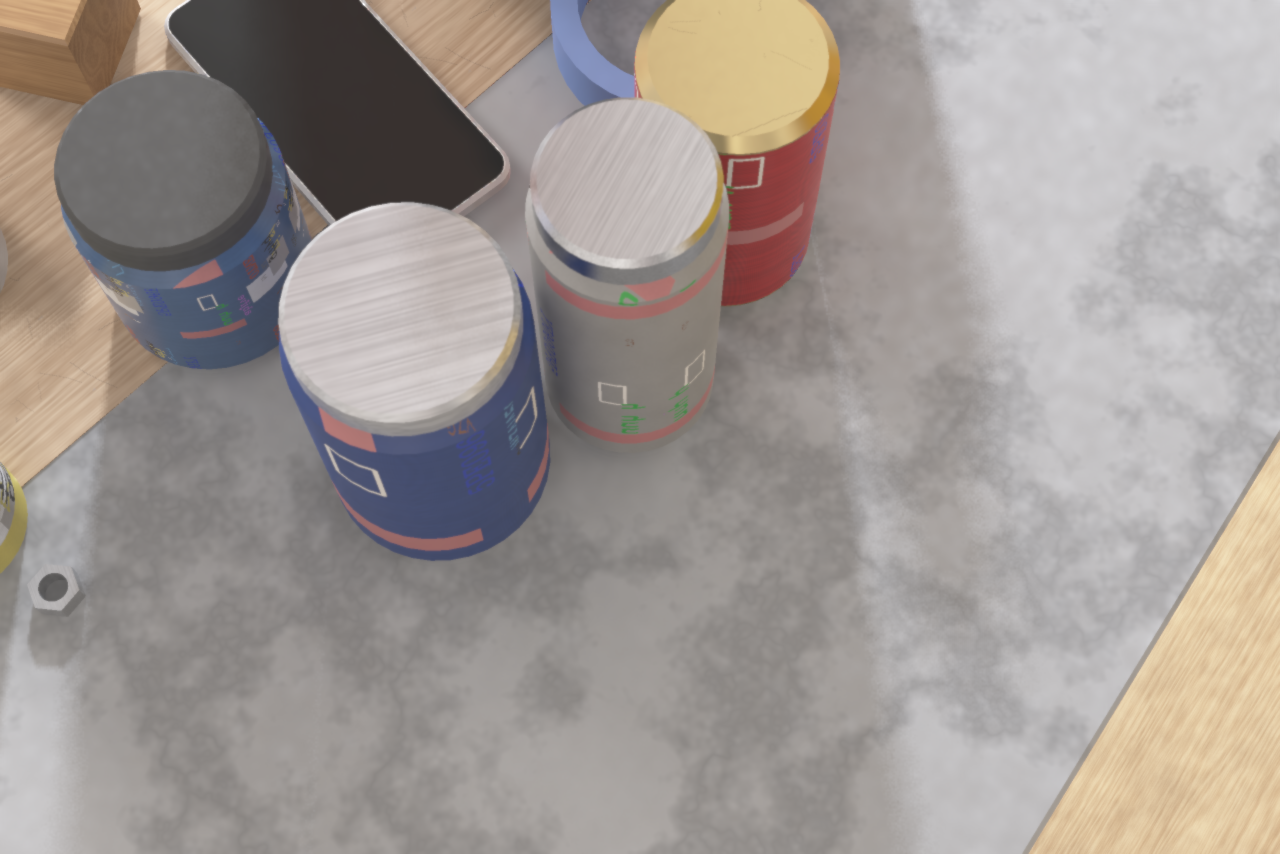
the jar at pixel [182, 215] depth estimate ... 60.4 cm
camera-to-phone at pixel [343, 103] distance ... 71.8 cm
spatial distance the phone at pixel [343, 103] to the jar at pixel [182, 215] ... 13.1 cm
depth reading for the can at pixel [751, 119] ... 58.6 cm
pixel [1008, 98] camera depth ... 72.9 cm
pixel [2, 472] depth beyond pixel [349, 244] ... 8.8 cm
